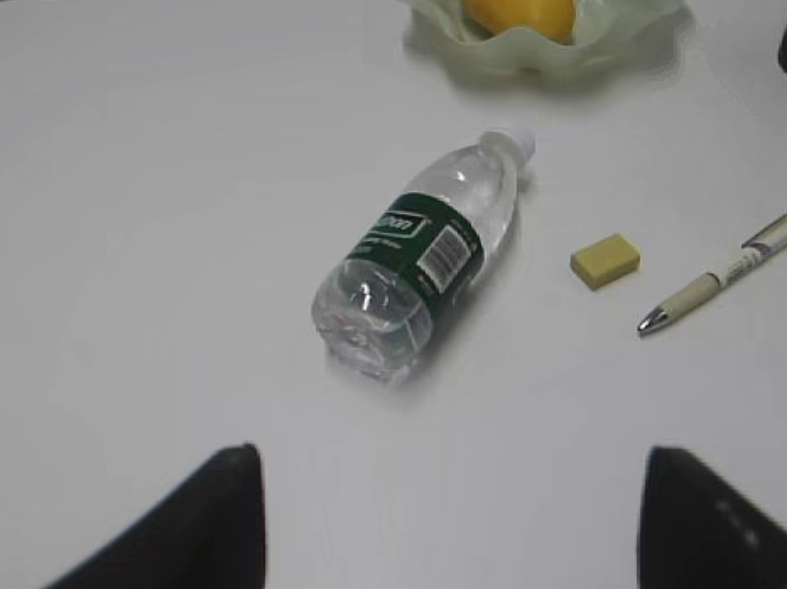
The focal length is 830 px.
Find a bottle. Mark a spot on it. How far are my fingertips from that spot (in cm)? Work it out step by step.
Where the fingertips would meet: pixel (446, 500), depth ~ 12.0 cm
Bottle: pixel (380, 304), depth ~ 38.9 cm
Forward = object depth - fingertip depth = 38.9 - 12.0 = 26.9 cm
Right of the fingertips ~ -2.6 cm
Down from the fingertips ~ -2.1 cm
Distance = sqrt(forward**2 + right**2 + down**2) = sqrt(26.9**2 + (-2.6)**2 + (-2.1)**2) = 27.1 cm
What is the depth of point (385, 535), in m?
0.36
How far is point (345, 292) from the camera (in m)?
0.40
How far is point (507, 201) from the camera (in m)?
0.45
